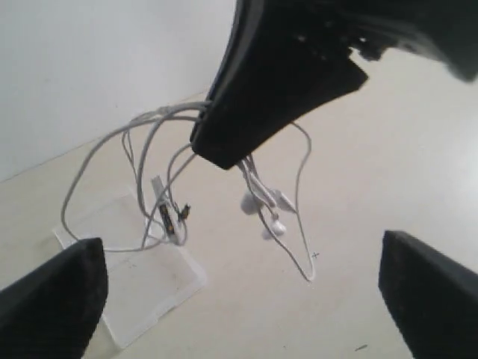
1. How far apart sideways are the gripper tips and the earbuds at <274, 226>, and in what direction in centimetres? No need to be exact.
Roughly 5 centimetres to the right.
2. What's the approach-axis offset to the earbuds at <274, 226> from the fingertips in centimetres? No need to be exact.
Roughly 31 centimetres ahead of the tips.
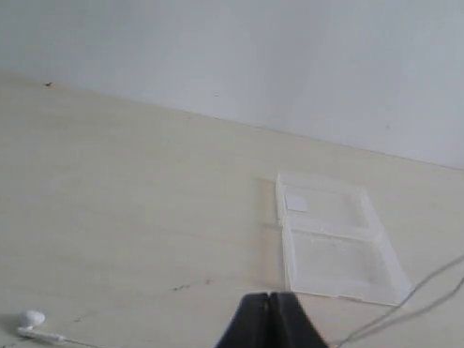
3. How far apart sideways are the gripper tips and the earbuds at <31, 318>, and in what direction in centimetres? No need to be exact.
Roughly 16 centimetres to the left.
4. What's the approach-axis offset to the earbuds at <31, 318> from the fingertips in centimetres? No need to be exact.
Roughly 17 centimetres ahead of the tips.
